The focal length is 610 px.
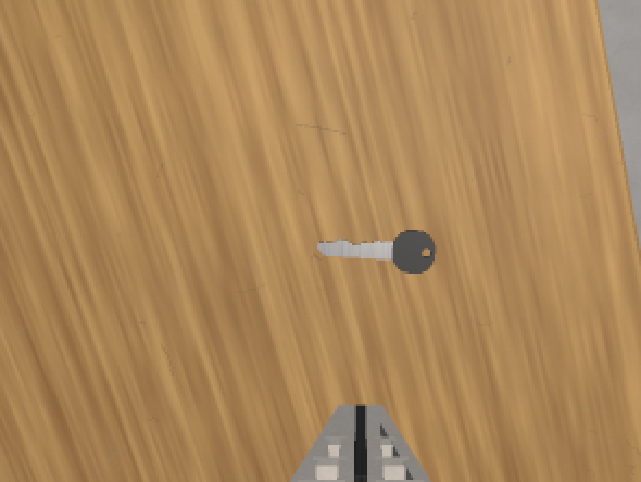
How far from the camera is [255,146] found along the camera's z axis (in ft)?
0.885

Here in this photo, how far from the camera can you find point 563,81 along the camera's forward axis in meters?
0.253

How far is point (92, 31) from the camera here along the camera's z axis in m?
0.270

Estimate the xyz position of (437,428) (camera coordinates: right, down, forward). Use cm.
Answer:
(5.6, 9.0, 27.9)

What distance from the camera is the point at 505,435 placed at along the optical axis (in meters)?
0.276

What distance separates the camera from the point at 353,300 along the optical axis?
0.901 feet

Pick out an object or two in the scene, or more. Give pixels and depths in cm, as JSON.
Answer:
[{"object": "key", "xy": [390, 250], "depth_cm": 26.7}]

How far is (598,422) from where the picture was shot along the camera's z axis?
0.888ft

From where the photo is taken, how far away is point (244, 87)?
0.875 feet

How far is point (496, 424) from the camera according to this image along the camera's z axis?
0.904ft
